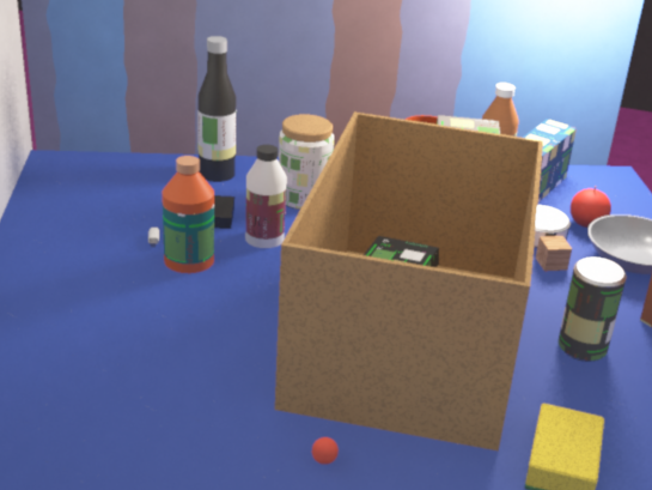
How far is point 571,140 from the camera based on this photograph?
1666 millimetres

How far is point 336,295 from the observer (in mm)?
1034

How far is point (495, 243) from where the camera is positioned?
1.383 m

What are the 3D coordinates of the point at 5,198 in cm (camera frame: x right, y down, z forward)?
(-47.9, -7.0, 150.2)

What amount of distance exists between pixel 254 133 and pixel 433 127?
595mm

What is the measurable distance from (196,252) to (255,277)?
3.45 inches

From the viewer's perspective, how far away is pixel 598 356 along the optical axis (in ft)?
4.054

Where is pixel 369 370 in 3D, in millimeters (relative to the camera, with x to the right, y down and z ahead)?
(47, 138, 1072)

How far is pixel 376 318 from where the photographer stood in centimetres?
103.7

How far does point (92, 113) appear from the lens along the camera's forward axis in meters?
1.801

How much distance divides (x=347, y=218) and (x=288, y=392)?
14.14 inches

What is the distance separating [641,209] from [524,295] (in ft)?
2.415

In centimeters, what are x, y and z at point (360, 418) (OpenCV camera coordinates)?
(3.9, 19.7, 110.8)

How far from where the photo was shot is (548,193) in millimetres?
1655

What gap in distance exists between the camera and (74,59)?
5.737 feet

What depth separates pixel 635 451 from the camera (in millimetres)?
1097
